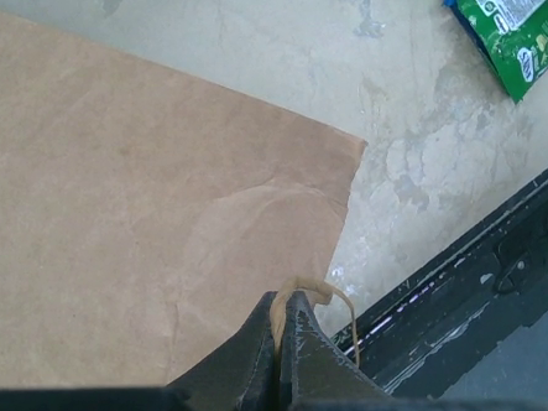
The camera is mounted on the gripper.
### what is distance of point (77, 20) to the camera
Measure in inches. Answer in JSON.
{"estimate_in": 16.5}

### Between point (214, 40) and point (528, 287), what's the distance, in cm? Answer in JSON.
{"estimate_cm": 44.2}

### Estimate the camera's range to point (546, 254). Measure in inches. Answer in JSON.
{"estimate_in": 21.5}

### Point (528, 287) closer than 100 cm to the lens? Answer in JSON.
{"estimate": true}

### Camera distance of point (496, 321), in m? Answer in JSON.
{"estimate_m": 0.529}

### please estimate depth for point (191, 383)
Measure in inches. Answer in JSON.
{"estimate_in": 3.2}

